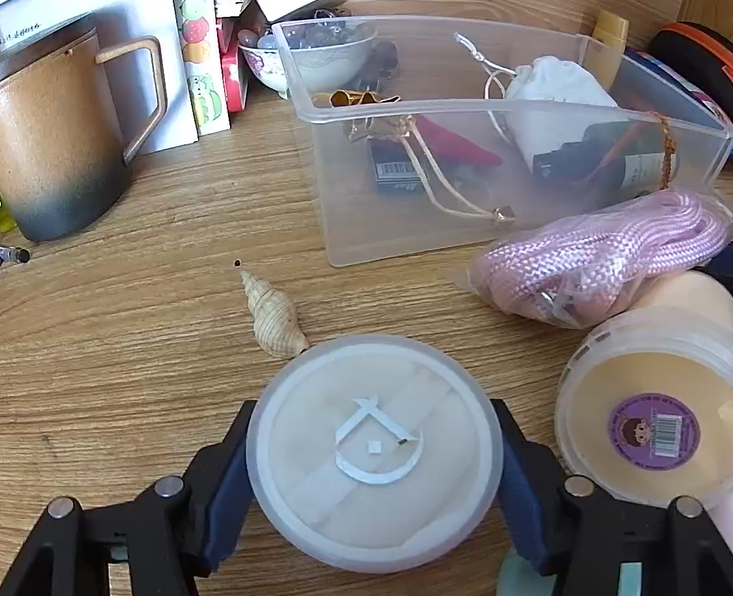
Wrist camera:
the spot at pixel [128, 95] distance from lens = 19.2 centimetres
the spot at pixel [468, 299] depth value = 16.1 centimetres
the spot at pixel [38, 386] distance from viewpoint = 12.5 centimetres
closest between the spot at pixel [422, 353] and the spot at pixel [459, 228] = the spot at pixel [422, 353]
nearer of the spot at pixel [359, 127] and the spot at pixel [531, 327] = the spot at pixel [359, 127]
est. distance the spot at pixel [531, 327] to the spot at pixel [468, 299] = 2.9 centimetres
